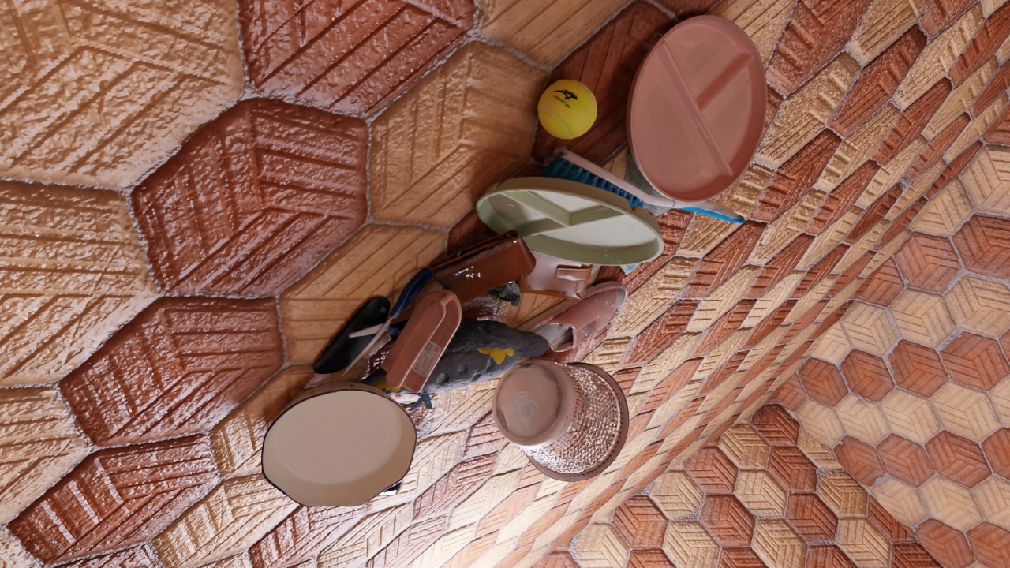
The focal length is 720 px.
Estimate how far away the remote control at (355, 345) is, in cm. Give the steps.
Opposite edges: (386, 298), (321, 374)
Real span across the view ≈ 12.7 cm
Span in the image = √((386 − 321)² + (374 − 298)²) = 100 px
Distance from the camera = focal length × real span ÷ span in the image = 720 × 12.7 ÷ 100 = 91.4 cm
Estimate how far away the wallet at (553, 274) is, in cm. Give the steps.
Opposite edges: (523, 277), (584, 291)
Real span across the view ≈ 9.0 cm
Span in the image = √((584 − 523)² + (291 − 277)²) = 63 px
Distance from the camera = focal length × real span ÷ span in the image = 720 × 9.0 ÷ 63 = 102.9 cm
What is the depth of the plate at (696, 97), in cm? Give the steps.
Opposite edges: (700, 15), (699, 201)
Real span across the view ≈ 23.6 cm
Span in the image = √((700 − 699)² + (201 − 15)²) = 186 px
Distance from the camera = focal length × real span ÷ span in the image = 720 × 23.6 ÷ 186 = 91.4 cm
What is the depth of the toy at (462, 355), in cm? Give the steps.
Opposite edges: (362, 381), (548, 344)
Real span across the view ≈ 27.9 cm
Span in the image = √((548 − 362)² + (381 − 344)²) = 190 px
Distance from the camera = focal length × real span ÷ span in the image = 720 × 27.9 ÷ 190 = 105.7 cm
